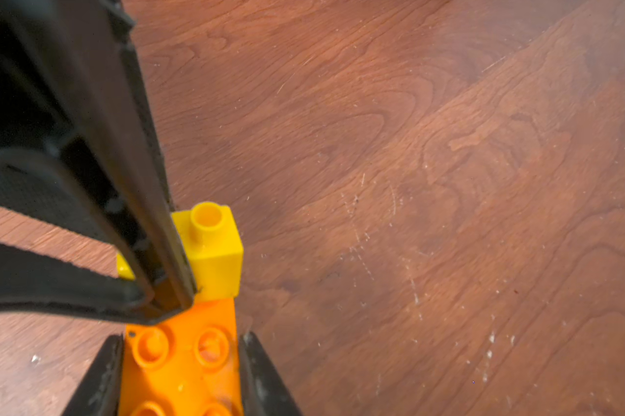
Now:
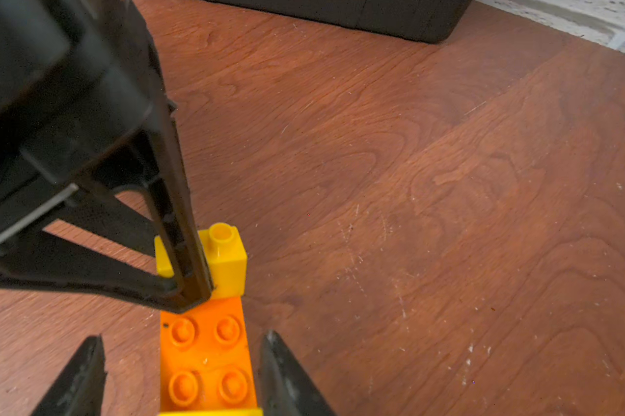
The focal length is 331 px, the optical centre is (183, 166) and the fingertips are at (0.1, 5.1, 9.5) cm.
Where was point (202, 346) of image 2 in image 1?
[177, 367]
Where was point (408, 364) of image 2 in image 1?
[421, 359]
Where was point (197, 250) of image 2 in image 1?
[168, 246]
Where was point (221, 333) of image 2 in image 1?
[204, 350]
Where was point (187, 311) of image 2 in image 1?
[161, 321]
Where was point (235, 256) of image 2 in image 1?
[227, 248]
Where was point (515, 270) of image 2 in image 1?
[540, 246]
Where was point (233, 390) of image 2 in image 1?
out of view
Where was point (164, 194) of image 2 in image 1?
[95, 167]
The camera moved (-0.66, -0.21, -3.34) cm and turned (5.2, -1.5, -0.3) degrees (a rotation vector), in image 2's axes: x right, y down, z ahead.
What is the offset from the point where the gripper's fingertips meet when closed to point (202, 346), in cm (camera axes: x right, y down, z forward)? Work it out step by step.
Same point in image 1: (177, 367)
Lens distortion: small
With the camera's turn undone = (177, 367) rotated by (-5.2, 1.5, 0.3) degrees = (184, 411)
Shift in y = 411 - 346 = 65 px
Pixels from centre = 411 - 166 = 245 px
Depth = (focal length · move down - pixels from centre · move ahead) / shift = (331 · (-0.21) - 245 · (-3.34)) / 65 = (-69.51 - (-818.3)) / 65 = 748.79 / 65 = 11.5 cm
Right of the camera ≈ 0.6 cm
Down from the camera ≈ 5.9 cm
From the fingertips = (right, down, depth) - fingertips = (0.6, 5.9, 11.5) - (0.1, 5.1, 9.5) = (0.5, 0.8, 2.0) cm
If I closed now, would that point be between the fingertips? maybe
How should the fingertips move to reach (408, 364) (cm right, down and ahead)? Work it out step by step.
Same point in image 1: (421, 359)
Lens distortion: small
With the camera's turn undone = (421, 359) rotated by (-5.2, 1.5, 0.3) degrees = (448, 408)
Shift in y = 408 - 364 = 44 px
Pixels from centre = 408 - 166 = 242 px
Depth = (focal length · move down - pixels from centre · move ahead) / shift = (331 · (-0.21) - 242 · (-3.34)) / 44 = (-69.51 - (-808.28)) / 44 = 738.77 / 44 = 16.8 cm
Right of the camera ≈ 11.5 cm
Down from the camera ≈ 9.5 cm
From the fingertips = (right, down, depth) - fingertips = (11.5, 9.5, 16.8) - (0.1, 5.1, 9.5) = (11.4, 4.4, 7.3) cm
If I closed now, would that point be between the fingertips? no
